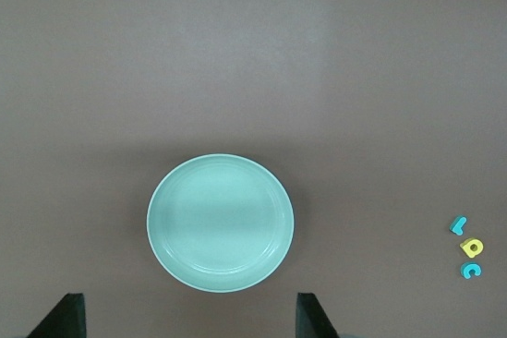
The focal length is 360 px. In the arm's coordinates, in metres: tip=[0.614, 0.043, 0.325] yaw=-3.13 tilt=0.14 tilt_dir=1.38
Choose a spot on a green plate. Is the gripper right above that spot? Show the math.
Green plate: at (221, 223)
Where the gripper would land: (213, 158)
Error right in the image ≈ 0.009 m
Error up in the image ≈ -0.095 m
Image right, in the arm's axes = (cos(yaw), sin(yaw)) = (cos(-3.13), sin(-3.13)) = (-1.000, -0.012)
Image up, in the arm's axes = (-sin(yaw), cos(yaw)) = (0.012, -1.000)
Move = error right * image right + error up * image up = 0.009 * (-1.000, -0.012) + (-0.095) * (0.012, -1.000) = (-0.010, 0.095) m
Target = tip + move = (0.614, 0.043) + (-0.010, 0.095) = (0.604, 0.138) m
Distance to move = sqrt((-0.010)^2 + 0.095^2) = 0.096 m
Lined up (within 0.02 m)? 0.096 >= 0.02, so no
